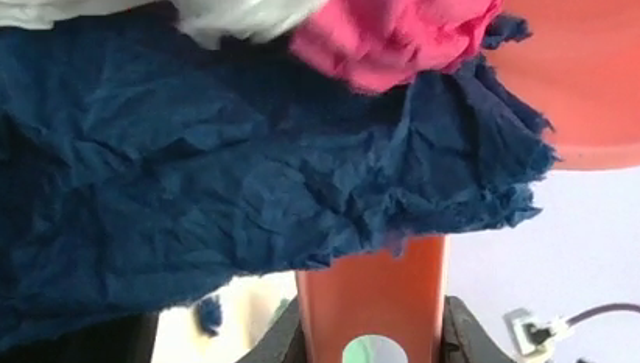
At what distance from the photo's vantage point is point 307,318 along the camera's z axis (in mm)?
117

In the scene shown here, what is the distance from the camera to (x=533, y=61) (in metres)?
0.114

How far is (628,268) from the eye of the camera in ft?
2.911

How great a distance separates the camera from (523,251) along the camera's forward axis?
945mm

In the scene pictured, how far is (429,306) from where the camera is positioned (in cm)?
11.3

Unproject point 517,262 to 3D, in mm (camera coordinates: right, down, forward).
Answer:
(286, 117, 946)

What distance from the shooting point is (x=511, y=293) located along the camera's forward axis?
0.942 m

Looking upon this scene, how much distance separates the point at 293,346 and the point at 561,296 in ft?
2.918

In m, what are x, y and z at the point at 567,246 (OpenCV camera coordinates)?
(0.351, 0.092, 0.921)

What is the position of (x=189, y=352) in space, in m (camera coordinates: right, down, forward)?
(-0.113, 0.150, 0.589)

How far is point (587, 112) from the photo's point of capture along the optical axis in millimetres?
103

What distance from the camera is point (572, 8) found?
4.47 inches

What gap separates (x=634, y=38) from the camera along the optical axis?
111 mm
